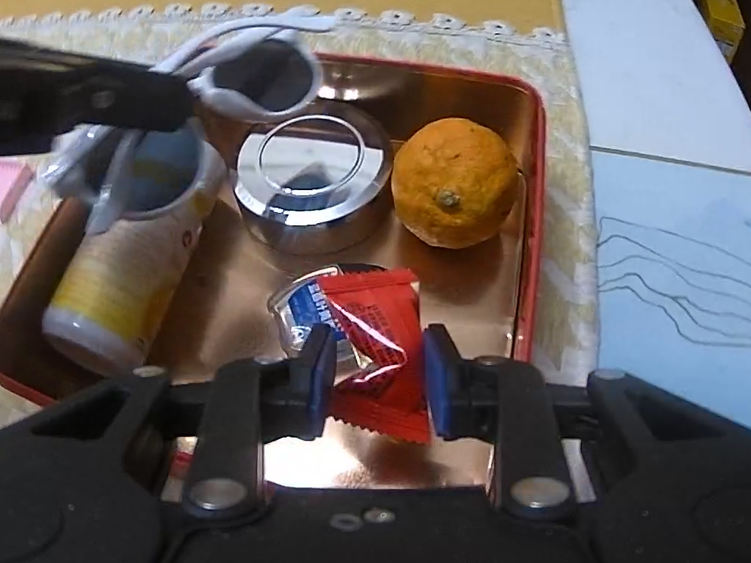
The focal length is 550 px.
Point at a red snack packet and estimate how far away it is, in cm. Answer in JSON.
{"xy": [374, 305], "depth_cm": 14.0}
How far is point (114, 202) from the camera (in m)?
0.160
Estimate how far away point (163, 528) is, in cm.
4.8
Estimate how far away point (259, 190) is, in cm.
23.7
